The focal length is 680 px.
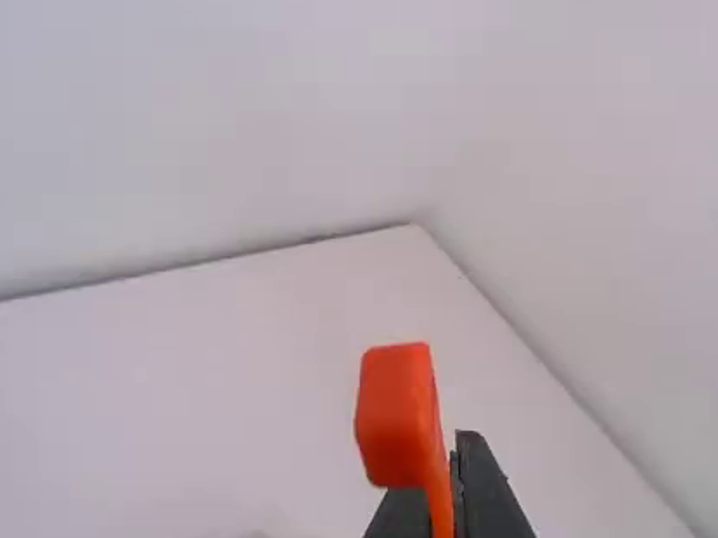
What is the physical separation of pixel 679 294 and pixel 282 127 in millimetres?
547

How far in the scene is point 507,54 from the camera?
2.752ft

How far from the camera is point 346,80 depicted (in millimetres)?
674

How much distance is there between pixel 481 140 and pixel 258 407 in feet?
1.709

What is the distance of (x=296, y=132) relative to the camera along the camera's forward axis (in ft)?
2.257

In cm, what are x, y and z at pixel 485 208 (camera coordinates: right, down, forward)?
(19.0, -9.1, 99.9)

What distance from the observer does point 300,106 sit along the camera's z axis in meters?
0.658

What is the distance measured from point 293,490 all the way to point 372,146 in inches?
15.61

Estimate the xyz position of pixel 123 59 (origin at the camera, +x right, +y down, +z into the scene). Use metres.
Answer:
(-0.165, -0.149, 0.493)

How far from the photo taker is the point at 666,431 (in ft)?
2.865

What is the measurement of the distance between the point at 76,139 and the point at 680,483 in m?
0.820

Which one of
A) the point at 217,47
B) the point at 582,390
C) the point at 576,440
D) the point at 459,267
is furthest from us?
the point at 459,267

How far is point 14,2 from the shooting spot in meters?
0.414

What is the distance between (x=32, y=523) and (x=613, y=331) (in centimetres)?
70.7

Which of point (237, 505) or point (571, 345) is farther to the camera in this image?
point (571, 345)

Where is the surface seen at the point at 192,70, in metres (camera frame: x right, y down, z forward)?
(-0.129, -0.156, 0.539)

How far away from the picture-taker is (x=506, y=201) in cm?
97.6

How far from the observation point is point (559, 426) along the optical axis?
2.893ft

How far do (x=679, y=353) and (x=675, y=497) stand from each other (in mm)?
197

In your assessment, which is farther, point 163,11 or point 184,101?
point 184,101

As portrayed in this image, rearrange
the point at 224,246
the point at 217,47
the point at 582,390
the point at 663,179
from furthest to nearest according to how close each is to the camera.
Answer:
1. the point at 582,390
2. the point at 663,179
3. the point at 224,246
4. the point at 217,47

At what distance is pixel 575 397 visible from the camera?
0.949 meters

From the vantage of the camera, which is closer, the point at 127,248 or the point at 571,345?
the point at 127,248
